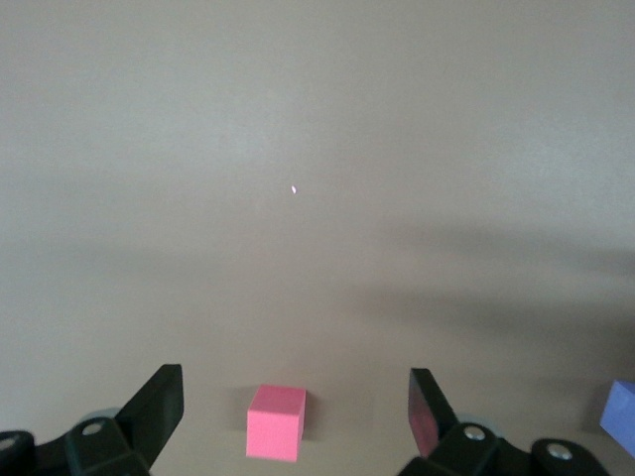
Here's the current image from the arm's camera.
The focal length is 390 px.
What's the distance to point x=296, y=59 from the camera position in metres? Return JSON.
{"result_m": 0.424}
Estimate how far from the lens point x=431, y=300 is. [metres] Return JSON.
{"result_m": 0.461}
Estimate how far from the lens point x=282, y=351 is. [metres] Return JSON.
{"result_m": 0.487}
